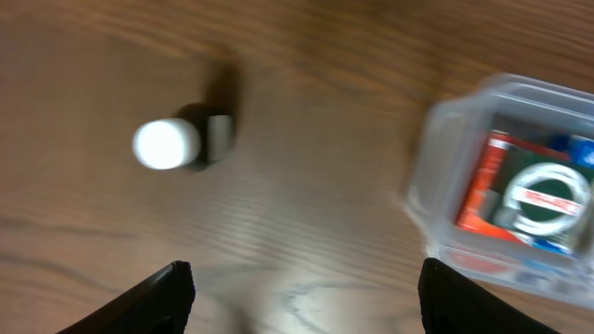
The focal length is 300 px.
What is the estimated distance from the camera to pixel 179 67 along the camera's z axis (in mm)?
282

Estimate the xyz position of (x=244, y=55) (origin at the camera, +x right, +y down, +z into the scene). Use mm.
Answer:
(-48, -102, 279)

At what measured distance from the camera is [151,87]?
28.5 centimetres

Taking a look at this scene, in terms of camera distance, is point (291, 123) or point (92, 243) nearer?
point (291, 123)

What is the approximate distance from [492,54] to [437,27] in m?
0.057

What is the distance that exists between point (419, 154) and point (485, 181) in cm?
6.1

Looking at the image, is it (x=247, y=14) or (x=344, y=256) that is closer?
(x=247, y=14)

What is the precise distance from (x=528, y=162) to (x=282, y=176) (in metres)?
0.201

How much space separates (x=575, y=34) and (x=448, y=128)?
0.136 m

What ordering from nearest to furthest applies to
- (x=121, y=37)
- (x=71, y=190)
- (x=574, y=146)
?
1. (x=574, y=146)
2. (x=121, y=37)
3. (x=71, y=190)

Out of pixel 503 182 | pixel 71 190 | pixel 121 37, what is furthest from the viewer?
pixel 71 190

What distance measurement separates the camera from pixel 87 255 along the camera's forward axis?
311 millimetres

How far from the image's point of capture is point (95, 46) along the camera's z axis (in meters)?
0.282

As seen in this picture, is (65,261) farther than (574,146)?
Yes

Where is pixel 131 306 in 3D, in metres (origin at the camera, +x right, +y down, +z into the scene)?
(-0.036, 0.030, 0.065)

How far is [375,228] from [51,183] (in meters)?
0.325

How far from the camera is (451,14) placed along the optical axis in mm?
269

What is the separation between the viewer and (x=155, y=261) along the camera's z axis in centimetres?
31.0

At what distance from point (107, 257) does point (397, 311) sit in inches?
11.99

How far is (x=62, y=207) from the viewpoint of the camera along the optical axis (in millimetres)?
304

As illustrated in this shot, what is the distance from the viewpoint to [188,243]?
30.7 cm

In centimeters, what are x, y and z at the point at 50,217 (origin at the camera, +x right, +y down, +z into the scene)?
(-25.0, 5.1, 30.6)

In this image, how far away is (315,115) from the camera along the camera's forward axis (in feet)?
0.936
